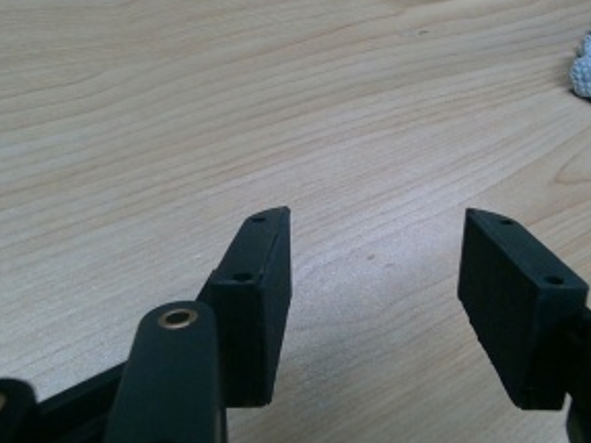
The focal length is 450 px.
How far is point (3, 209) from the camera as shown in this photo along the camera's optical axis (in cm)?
14.9

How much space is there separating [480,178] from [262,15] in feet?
0.447

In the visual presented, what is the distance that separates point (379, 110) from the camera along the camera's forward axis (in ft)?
0.624

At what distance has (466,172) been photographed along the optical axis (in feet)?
0.567

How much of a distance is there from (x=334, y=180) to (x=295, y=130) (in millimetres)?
29

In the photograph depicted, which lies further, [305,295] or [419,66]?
[419,66]

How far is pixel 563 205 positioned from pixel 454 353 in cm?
8.2

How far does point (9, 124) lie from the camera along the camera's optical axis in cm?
17.0

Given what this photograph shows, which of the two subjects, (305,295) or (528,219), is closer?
(305,295)

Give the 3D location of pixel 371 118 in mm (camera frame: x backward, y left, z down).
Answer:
(-187, -32, -44)

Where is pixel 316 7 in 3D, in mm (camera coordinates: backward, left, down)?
(-235, -11, -113)

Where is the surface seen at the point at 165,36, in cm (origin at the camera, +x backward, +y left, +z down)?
(-20.9, 5.9, -8.5)

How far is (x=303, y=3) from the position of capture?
0.777ft

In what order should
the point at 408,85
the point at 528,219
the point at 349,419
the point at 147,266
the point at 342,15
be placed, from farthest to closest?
the point at 342,15, the point at 408,85, the point at 528,219, the point at 147,266, the point at 349,419

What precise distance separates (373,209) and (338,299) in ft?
0.126

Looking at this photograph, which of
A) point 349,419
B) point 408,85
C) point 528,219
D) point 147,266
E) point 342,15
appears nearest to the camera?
point 349,419

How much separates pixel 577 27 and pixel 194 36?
217 mm

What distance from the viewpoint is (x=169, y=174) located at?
6.37 inches

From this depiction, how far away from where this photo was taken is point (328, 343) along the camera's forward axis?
130 mm

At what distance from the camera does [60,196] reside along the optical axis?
0.503ft

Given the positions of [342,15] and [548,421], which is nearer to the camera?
[548,421]

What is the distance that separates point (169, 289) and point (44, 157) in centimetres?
7.0

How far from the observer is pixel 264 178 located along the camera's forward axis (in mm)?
163
